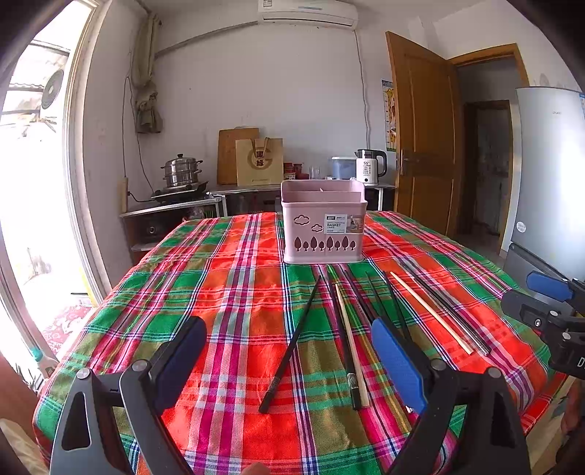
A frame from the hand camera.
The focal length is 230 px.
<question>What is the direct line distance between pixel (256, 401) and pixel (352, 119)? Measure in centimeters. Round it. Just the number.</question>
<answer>192</answer>
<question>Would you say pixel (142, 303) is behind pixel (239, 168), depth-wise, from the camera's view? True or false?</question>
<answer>False.</answer>
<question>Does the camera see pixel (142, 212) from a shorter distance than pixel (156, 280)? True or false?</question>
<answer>False.</answer>
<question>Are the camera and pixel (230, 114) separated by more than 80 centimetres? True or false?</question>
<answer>True.</answer>
